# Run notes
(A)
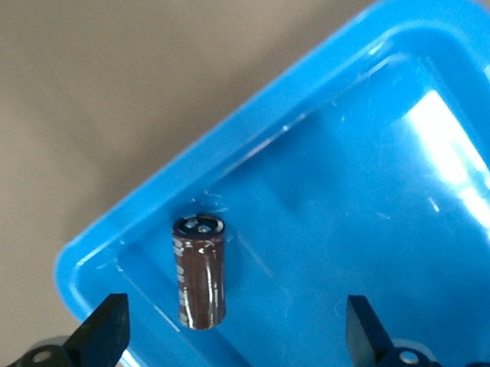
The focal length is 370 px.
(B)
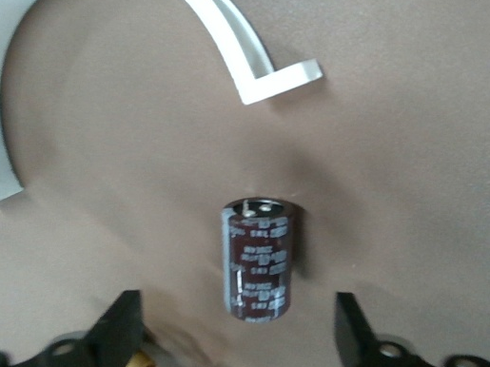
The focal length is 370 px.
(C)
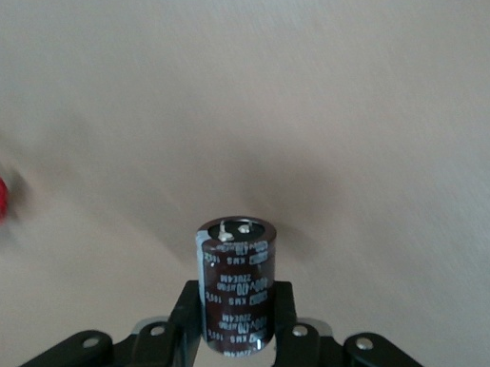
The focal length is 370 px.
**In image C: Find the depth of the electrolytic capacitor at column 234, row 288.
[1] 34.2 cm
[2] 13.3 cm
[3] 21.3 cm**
2

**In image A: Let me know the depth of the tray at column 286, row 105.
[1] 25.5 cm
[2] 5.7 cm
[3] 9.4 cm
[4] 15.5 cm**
4

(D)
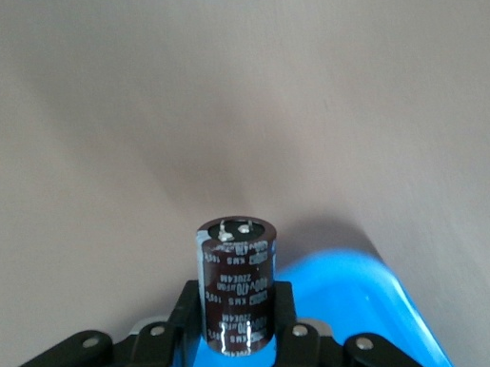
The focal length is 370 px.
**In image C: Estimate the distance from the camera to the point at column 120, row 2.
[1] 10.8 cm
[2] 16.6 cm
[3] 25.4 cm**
2

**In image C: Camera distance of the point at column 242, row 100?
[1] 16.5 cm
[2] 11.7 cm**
1

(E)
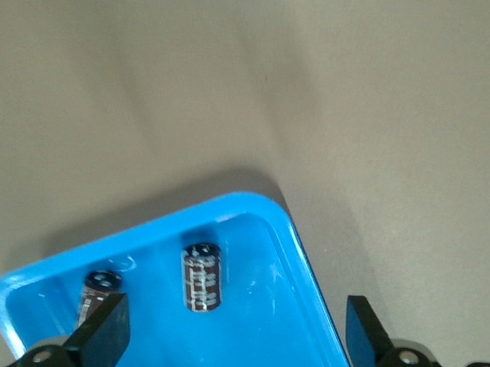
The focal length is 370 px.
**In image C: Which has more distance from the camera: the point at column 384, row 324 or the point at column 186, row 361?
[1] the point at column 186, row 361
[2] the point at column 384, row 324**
2

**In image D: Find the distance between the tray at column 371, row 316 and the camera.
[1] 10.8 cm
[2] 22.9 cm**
2

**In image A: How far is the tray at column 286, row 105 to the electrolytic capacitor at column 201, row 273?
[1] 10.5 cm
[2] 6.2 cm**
1

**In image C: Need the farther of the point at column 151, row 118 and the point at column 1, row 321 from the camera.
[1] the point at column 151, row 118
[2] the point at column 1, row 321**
2

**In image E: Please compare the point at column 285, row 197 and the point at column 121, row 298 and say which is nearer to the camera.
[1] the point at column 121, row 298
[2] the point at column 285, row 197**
1

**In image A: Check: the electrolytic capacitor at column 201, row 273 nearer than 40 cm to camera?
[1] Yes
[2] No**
1

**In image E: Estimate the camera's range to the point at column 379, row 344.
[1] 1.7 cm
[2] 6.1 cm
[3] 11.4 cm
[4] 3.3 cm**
3

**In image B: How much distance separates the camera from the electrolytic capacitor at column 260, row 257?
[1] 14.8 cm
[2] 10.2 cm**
1

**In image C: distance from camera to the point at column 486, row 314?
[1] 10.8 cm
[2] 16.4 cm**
2

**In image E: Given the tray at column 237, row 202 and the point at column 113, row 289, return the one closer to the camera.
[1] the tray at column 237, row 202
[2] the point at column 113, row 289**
1

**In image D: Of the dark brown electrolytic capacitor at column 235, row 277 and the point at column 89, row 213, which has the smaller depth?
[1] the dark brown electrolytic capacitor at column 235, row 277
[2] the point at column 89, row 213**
1

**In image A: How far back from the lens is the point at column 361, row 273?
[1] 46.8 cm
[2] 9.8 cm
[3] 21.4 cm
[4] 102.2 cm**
3

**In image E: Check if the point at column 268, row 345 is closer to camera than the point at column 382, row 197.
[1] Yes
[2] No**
2

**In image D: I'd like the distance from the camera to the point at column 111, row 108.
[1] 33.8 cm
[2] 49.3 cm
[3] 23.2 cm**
3

